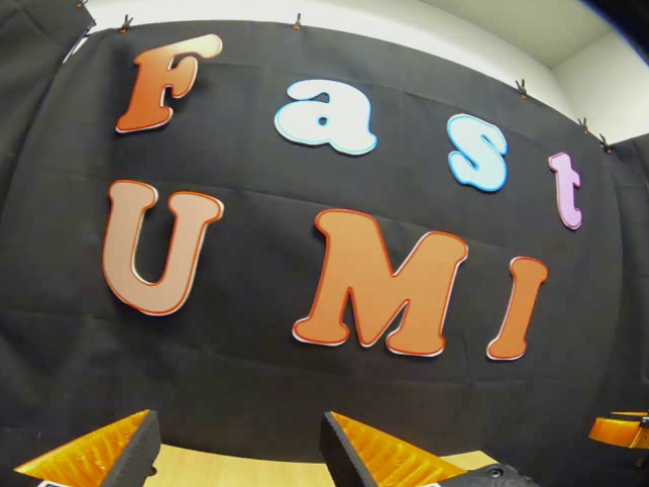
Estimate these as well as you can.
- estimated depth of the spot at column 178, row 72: 0.696 m.
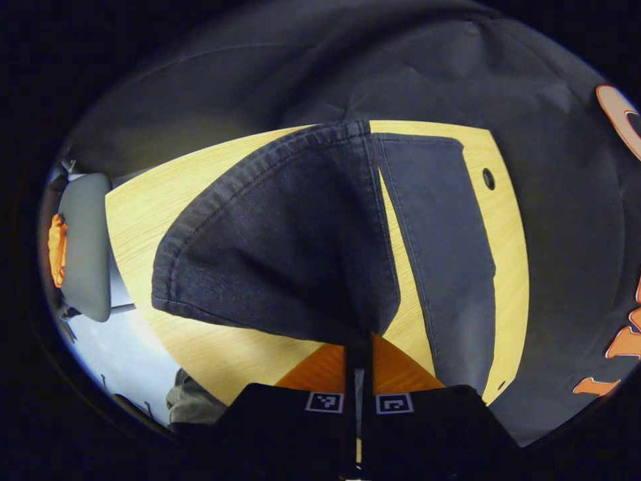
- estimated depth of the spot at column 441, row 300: 0.286 m.
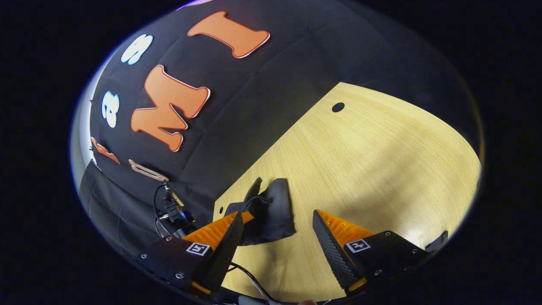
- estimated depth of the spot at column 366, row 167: 0.257 m.
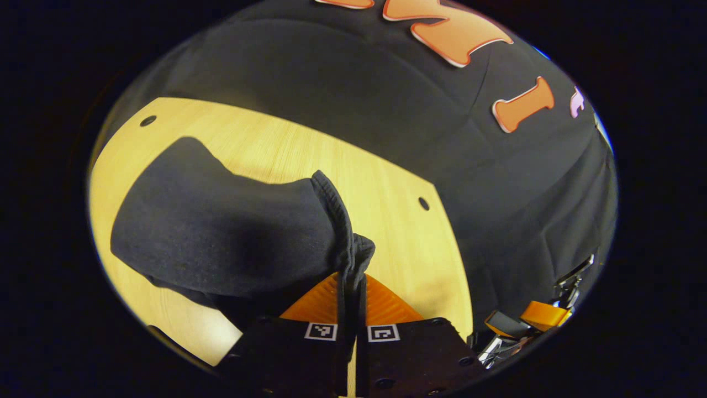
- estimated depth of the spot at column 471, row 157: 0.484 m.
